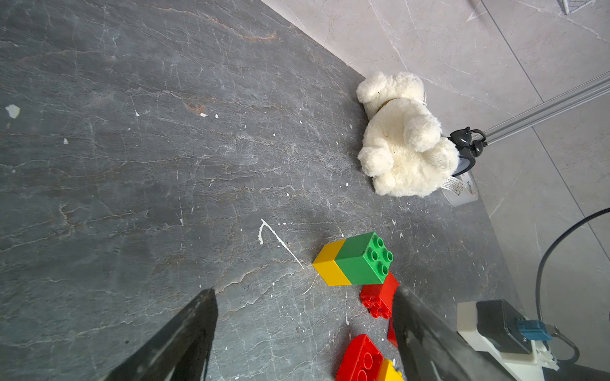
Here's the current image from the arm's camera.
Input: Laying a cloth over one half of the frame, left or right, which half leaves the white plush toy covered?
Output: Right
Input: Someone sees this photo directly on a screen. Which half, right or left, should they look at to find the white plush toy?
Output: Right
Input: If rows were numbered upward starting from the bottom edge, which of the green brick at pixel 365,258 or the white plush toy would be in a higher-numbered row?
Output: The white plush toy
Input: Imagine walking toward the camera from a point far beyond both objects along its line of sight. Which would you reach first, the green brick at pixel 365,258 or the white plush toy?
Output: The white plush toy
Input: Does `assert z(the green brick at pixel 365,258) >= z(the white plush toy)` pass, with z the distance along the camera's optical axis?
Output: No
